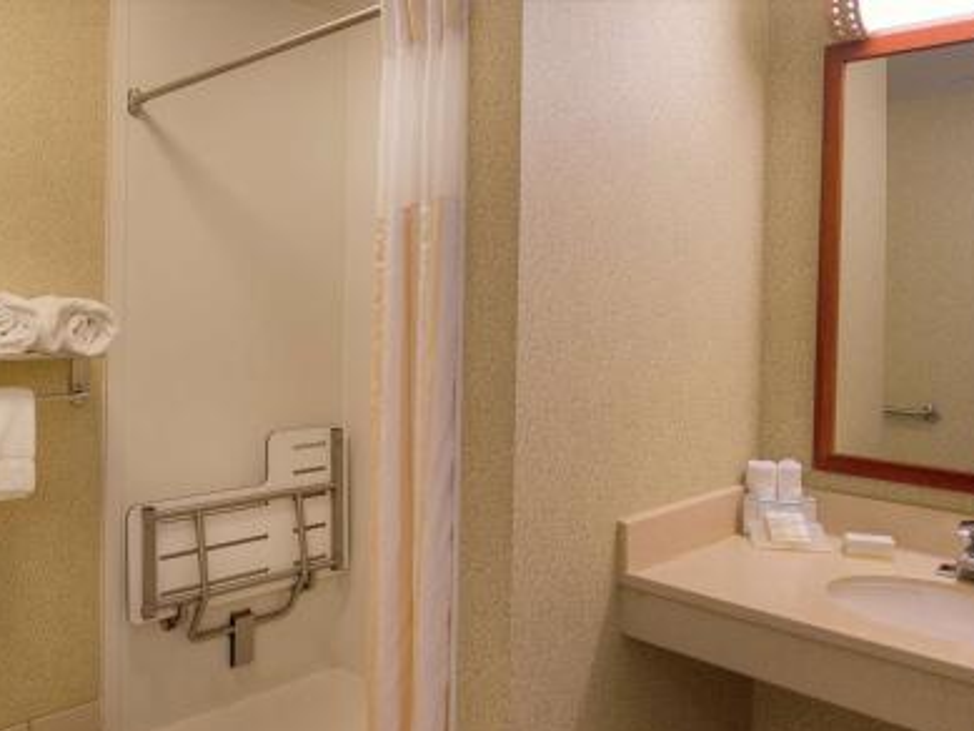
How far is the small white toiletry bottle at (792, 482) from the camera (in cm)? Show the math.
Edge pixels: (789, 458), (791, 501)
True size ≈ 10.2 cm
Size in pixels = sqrt((791 - 789)^2 + (501 - 458)^2) = 43 px
Focal length ≈ 840 px
Depth = focal length * true size / size in pixels = 840 * 10.2 / 43 = 199.3 cm
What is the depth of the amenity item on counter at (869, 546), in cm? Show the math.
Edge pixels: (842, 543), (895, 547)
True size ≈ 11.5 cm
Size in pixels = sqrt((895 - 842)^2 + (547 - 543)^2) = 53 px
Depth = focal length * true size / size in pixels = 840 * 11.5 / 53 = 182.3 cm
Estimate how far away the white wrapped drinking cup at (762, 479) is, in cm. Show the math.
Edge pixels: (760, 459), (760, 500)
True size ≈ 9.6 cm
Size in pixels = 500 - 459 = 41 px
Depth = focal length * true size / size in pixels = 840 * 9.6 / 41 = 196.7 cm
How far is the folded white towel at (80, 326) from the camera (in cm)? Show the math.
Edge pixels: (39, 326), (118, 326)
True size ≈ 19.4 cm
Size in pixels = 118 - 39 = 79 px
Depth = focal length * true size / size in pixels = 840 * 19.4 / 79 = 206.3 cm
